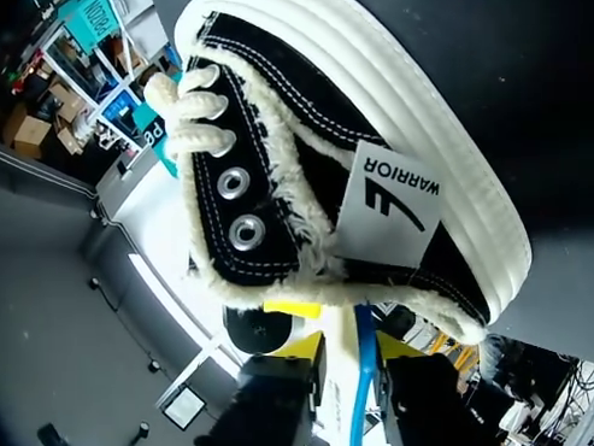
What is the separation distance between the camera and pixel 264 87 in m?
0.084

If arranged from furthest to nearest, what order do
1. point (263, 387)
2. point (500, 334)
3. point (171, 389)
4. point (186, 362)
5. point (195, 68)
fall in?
point (186, 362)
point (171, 389)
point (500, 334)
point (195, 68)
point (263, 387)

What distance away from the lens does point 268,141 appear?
0.087m

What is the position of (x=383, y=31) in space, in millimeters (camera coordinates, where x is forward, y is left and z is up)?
(72, -29, 74)

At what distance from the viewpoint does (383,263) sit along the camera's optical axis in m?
0.080

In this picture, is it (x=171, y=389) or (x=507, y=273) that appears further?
(x=171, y=389)

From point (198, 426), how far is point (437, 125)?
11.749ft

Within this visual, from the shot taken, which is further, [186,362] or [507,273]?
[186,362]

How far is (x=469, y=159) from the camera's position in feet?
0.242

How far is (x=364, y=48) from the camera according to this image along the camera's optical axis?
0.072 m

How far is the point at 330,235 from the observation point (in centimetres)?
8.0

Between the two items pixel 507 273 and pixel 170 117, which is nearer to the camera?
pixel 507 273

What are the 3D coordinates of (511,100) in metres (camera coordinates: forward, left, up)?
(0.052, -0.066, 0.041)

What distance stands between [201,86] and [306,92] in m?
0.051

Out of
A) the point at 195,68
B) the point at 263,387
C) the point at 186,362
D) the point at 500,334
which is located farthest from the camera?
the point at 186,362

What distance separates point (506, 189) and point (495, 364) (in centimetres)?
150.3

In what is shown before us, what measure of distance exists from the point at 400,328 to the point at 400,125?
9.096 feet

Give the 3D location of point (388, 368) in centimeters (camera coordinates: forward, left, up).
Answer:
(6.7, -2.7, -4.6)

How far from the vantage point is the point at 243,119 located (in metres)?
0.091

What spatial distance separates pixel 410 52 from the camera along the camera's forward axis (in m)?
0.074

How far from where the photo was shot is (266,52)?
81 mm

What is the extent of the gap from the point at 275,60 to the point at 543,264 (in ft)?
0.500

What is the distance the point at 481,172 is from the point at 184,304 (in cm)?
316.5
